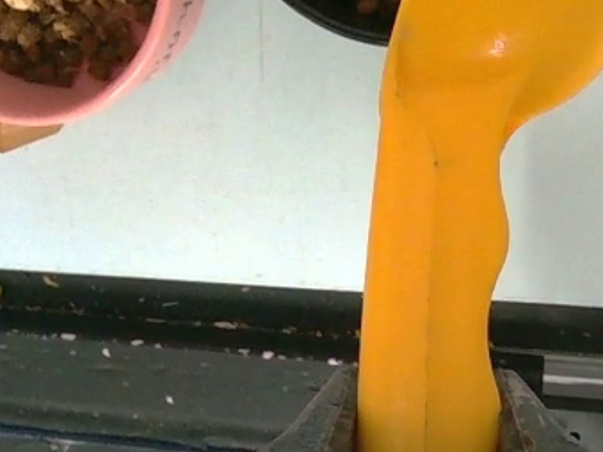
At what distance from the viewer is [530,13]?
0.421 feet

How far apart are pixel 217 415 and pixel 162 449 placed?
40 millimetres

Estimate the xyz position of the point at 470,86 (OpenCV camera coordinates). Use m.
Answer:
(0.029, -0.024, 0.129)

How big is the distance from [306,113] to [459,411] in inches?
9.27

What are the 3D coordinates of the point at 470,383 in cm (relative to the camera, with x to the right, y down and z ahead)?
(2.5, 2.3, 11.0)

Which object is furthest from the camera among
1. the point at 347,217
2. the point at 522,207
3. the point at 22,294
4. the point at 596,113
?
the point at 22,294

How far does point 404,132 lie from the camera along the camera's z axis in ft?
0.416

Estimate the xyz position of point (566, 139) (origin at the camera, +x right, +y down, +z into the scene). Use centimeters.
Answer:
(10.7, -3.5, 30.2)

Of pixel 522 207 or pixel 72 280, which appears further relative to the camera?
pixel 72 280

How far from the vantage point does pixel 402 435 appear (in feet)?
0.350

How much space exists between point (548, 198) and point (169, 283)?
0.188m

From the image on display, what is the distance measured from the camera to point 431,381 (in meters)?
0.109

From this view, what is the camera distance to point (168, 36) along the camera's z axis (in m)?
0.288

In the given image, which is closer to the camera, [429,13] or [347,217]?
[429,13]

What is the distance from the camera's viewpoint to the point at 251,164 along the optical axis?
346mm

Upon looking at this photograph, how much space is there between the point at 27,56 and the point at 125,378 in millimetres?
162

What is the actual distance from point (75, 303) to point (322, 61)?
18.6 cm

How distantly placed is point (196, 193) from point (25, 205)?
85mm

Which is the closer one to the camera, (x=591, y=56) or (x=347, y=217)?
(x=591, y=56)

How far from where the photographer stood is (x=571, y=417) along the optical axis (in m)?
0.333

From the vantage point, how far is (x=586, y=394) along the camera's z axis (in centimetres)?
33.6

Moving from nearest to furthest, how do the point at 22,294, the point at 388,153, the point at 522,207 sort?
the point at 388,153, the point at 522,207, the point at 22,294

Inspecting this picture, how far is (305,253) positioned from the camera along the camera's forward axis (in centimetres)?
35.1
